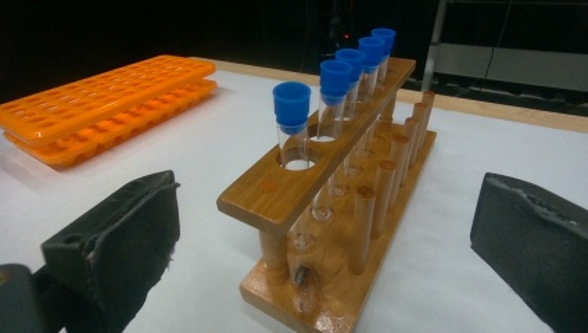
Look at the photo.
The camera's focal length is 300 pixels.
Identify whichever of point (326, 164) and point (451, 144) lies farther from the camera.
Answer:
point (451, 144)
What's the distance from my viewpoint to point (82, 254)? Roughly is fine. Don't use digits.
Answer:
five centimetres
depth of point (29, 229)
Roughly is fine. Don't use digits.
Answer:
twenty-five centimetres
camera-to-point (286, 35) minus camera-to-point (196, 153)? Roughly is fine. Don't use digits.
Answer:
one hundred twenty-one centimetres
